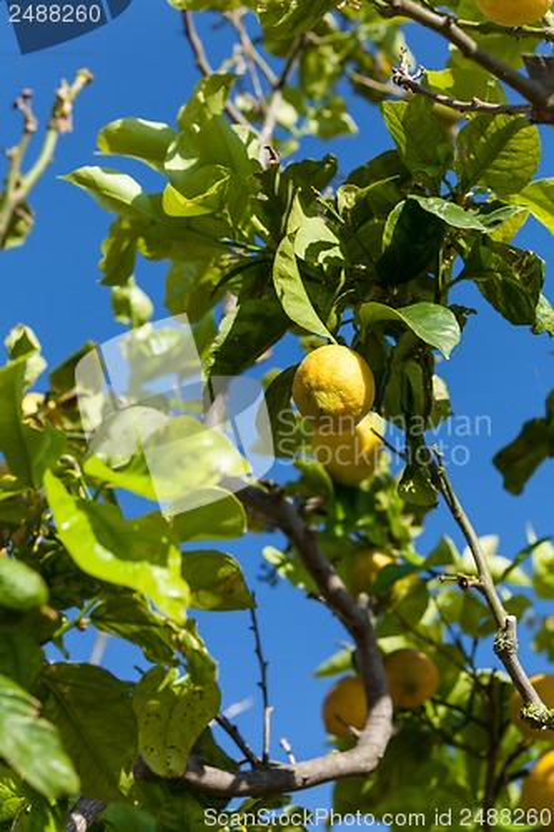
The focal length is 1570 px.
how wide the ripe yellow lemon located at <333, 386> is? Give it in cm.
6.4 cm

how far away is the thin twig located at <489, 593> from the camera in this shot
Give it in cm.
128.7 cm

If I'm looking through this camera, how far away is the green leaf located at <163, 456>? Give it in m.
1.144 m

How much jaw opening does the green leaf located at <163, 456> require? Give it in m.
0.061 m

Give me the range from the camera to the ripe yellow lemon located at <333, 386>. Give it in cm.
123.4 cm

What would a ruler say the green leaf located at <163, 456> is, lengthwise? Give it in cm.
11.3 cm

